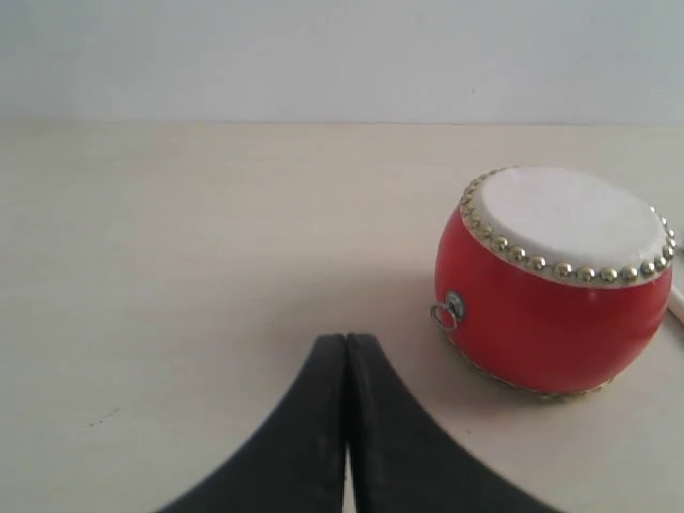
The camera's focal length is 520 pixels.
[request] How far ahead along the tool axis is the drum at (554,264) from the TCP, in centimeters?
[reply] 15.7 cm
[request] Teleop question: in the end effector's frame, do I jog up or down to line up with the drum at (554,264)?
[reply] down
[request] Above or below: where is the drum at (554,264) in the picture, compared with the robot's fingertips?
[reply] above
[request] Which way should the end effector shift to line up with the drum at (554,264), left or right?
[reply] right
